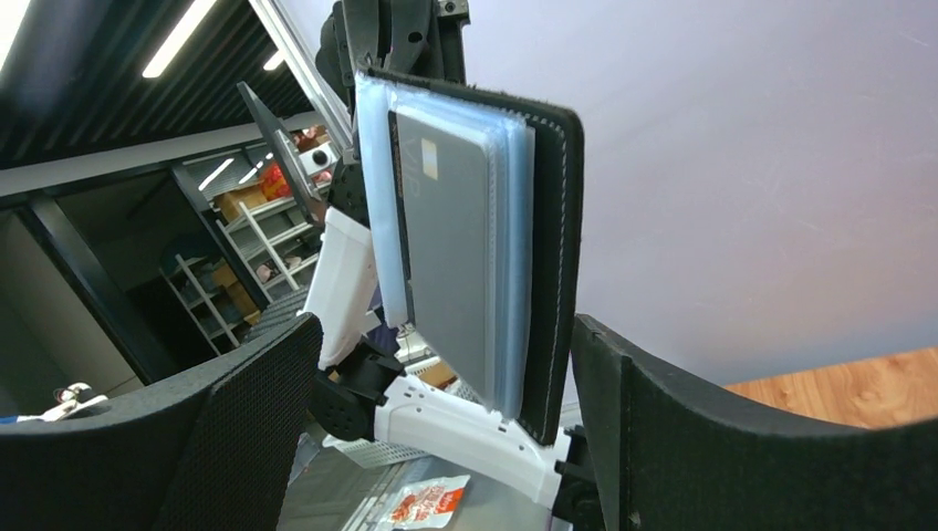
Projected onto the approach axis, the distance from the fingertips to the grey credit card near (x=440, y=160) comes to 1 in.
From the end effector fingertips to the black cover near (x=555, y=121) it is 3 in.
